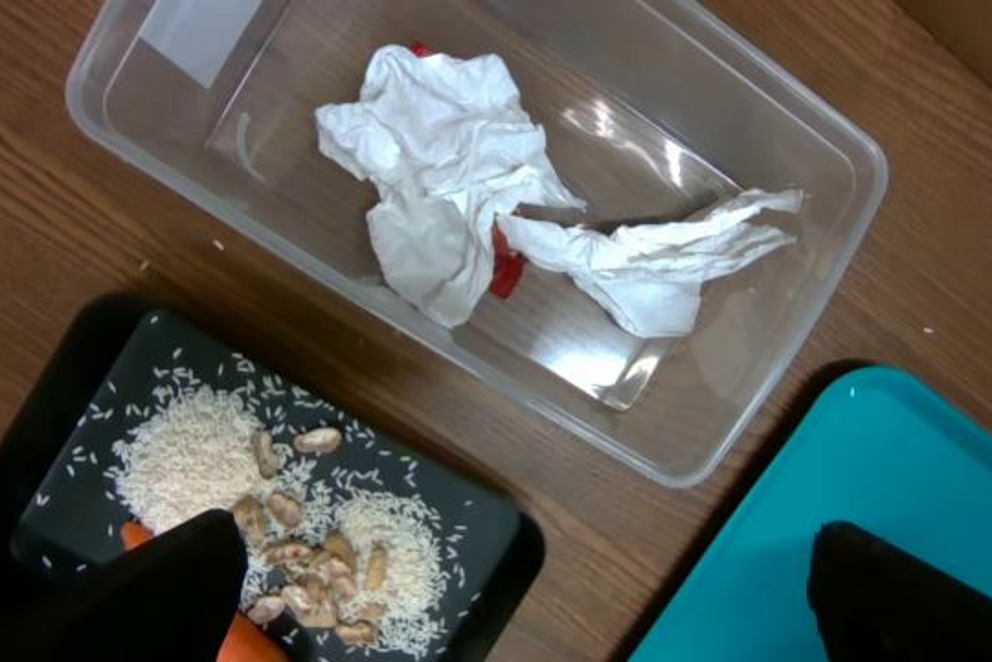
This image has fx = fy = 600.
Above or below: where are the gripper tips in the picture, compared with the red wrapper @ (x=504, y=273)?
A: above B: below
B
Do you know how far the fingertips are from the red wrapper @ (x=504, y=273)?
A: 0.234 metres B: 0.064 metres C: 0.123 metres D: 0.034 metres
A
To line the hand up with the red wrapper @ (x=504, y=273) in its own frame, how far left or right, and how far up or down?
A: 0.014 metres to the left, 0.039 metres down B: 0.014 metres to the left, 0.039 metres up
A
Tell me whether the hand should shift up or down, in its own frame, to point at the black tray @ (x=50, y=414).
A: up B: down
B
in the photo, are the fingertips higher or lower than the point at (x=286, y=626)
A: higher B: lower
A
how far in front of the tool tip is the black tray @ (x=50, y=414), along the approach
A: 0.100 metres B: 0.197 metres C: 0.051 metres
B
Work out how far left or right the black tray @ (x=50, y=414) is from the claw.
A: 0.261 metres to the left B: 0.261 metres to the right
A
